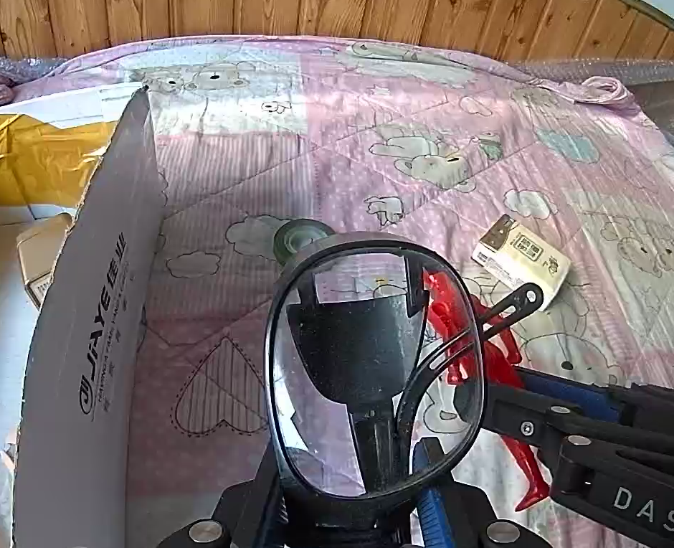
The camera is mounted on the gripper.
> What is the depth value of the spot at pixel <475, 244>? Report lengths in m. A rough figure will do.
roughly 0.36 metres
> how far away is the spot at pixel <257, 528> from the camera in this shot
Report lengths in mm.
roughly 74 millimetres
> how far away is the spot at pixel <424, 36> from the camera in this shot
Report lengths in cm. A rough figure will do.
roughly 60 centimetres
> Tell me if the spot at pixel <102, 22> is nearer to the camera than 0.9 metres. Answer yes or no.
yes
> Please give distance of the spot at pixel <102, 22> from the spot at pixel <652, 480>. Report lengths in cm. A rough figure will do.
roughly 72 centimetres
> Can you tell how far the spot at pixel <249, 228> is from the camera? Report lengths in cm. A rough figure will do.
roughly 34 centimetres
